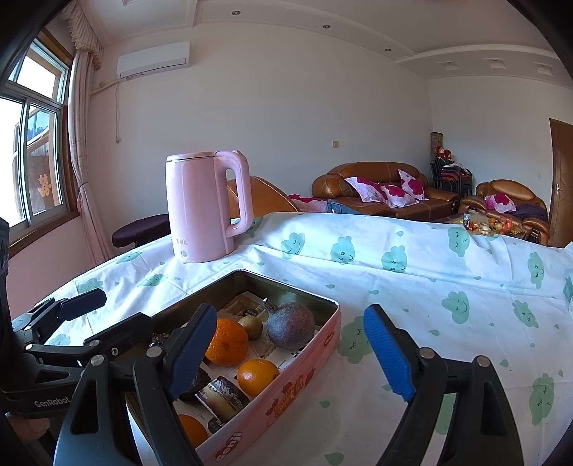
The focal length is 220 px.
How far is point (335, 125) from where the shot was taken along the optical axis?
245.0cm

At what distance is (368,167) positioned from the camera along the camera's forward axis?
2575 millimetres

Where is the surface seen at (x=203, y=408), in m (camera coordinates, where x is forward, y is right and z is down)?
(0.141, -0.073, 0.138)

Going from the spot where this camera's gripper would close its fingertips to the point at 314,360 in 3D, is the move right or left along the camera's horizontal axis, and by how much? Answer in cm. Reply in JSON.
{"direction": "right", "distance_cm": 2.1}

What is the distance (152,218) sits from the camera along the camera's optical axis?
177.1 cm

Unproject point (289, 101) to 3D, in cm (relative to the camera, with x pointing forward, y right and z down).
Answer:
(213.5, 0.1, -166.6)

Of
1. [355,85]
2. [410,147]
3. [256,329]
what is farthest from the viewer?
[410,147]

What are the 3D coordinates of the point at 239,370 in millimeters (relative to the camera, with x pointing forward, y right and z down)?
(158, -41, 102)

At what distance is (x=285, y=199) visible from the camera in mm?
1182

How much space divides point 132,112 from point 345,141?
8.427ft

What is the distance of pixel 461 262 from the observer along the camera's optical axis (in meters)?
0.27

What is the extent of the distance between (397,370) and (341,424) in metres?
0.11

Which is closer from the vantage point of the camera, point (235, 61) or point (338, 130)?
point (235, 61)

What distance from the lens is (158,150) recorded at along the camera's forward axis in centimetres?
174.6

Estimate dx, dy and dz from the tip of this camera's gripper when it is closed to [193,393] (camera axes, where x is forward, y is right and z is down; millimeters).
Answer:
(7, -78, 81)

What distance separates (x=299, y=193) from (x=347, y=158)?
2.762ft

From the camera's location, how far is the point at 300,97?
2165mm

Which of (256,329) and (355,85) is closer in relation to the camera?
(256,329)

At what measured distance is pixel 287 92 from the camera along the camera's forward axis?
2087mm

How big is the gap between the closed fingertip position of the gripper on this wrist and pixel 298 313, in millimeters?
70

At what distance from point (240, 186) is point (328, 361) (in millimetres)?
321

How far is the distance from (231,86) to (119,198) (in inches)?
64.61

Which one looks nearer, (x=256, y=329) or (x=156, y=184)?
(x=256, y=329)

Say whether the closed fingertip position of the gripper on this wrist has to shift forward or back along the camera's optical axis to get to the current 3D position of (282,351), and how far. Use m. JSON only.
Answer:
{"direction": "forward", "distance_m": 0.075}

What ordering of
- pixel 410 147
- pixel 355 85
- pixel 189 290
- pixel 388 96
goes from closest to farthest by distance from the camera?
pixel 189 290 → pixel 355 85 → pixel 388 96 → pixel 410 147

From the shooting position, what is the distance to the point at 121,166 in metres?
1.60

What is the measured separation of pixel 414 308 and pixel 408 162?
373.5cm
